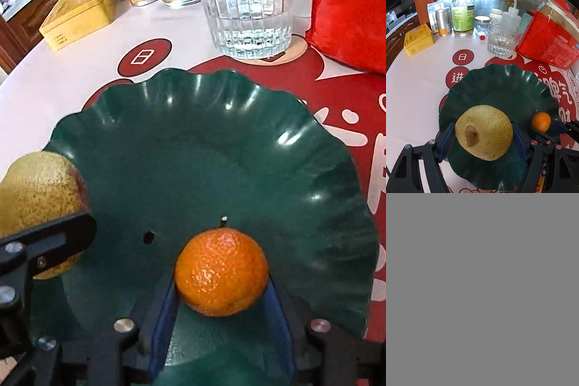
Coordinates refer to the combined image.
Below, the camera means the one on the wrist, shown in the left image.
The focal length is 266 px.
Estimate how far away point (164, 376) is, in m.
0.119
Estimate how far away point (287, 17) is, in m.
0.175
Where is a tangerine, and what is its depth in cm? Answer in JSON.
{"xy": [222, 272], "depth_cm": 9.8}
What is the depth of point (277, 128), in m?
0.148
